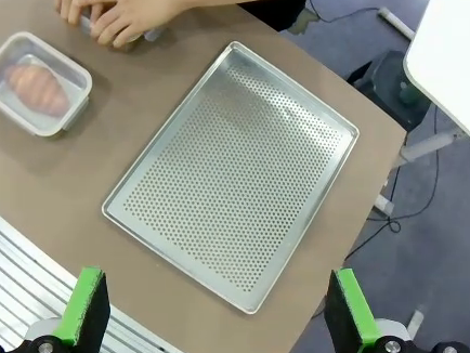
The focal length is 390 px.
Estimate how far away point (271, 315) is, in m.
0.631
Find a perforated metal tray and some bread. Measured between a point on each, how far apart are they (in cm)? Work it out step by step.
Perforated metal tray: pixel (223, 194), depth ~ 66.4 cm
Bread: pixel (34, 83), depth ~ 61.0 cm
Offset in the image plane ~ 37.4 cm
Depth offset = 66.4 - 61.0 = 5.4 cm
Straight-line distance = sqrt(offset in the image plane**2 + depth offset**2) = sqrt(37.4**2 + 5.4**2) = 37.8 cm
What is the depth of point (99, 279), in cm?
11.9
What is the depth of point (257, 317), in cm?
62.6
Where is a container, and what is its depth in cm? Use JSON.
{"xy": [24, 49], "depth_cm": 63.0}
